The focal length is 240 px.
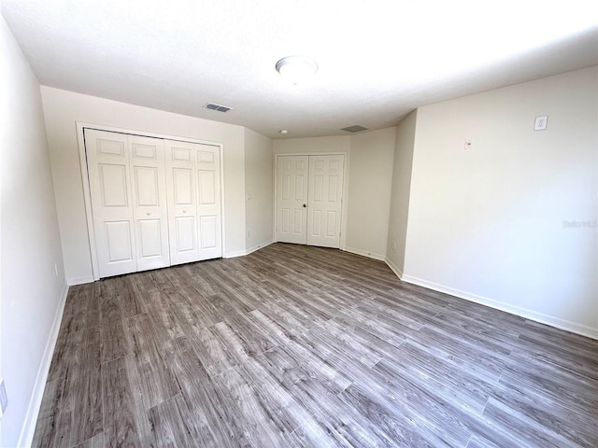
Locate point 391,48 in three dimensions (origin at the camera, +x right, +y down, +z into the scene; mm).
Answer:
(707, -1353, 1854)

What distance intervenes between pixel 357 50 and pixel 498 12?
872 mm

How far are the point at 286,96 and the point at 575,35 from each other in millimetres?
2395

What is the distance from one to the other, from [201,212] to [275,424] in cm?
342

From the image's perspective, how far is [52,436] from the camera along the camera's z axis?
4.22 ft

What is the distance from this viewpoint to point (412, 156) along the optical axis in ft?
11.0

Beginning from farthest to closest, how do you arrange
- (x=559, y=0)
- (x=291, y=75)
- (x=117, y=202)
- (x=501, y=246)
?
(x=117, y=202), (x=501, y=246), (x=291, y=75), (x=559, y=0)

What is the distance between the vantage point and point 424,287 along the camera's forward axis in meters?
3.34

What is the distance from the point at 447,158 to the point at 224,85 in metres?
2.77

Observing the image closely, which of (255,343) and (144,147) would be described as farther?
(144,147)

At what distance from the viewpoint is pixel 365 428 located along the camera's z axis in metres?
1.38

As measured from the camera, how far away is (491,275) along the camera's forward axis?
2795mm

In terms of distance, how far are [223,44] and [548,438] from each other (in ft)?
10.7

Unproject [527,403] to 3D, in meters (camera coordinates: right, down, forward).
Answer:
(1.49, 1.17, 1.57)

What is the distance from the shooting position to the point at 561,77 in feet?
7.36

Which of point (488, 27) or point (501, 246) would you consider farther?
point (501, 246)

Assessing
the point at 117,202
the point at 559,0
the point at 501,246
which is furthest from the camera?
the point at 117,202

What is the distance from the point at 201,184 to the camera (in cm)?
405

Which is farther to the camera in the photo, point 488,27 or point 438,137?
point 438,137

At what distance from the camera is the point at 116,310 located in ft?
8.38

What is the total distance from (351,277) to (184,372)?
8.32ft

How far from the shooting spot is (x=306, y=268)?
4047mm

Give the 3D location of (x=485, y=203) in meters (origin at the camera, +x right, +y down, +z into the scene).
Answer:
(2.14, -0.24, 2.77)
